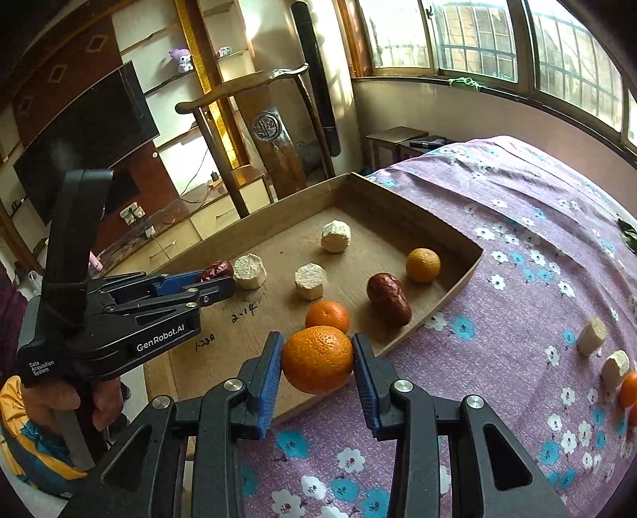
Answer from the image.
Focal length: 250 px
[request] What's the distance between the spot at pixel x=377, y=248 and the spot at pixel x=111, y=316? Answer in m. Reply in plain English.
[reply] They're about 0.241 m apart.
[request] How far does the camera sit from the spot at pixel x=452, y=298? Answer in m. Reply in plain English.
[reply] 0.201 m, roughly.
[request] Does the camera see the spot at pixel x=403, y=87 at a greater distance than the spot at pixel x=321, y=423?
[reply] yep
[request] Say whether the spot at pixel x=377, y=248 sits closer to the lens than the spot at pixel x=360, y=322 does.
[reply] nope
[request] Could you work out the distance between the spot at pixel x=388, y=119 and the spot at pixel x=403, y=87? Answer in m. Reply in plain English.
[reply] Around 0.320 m.
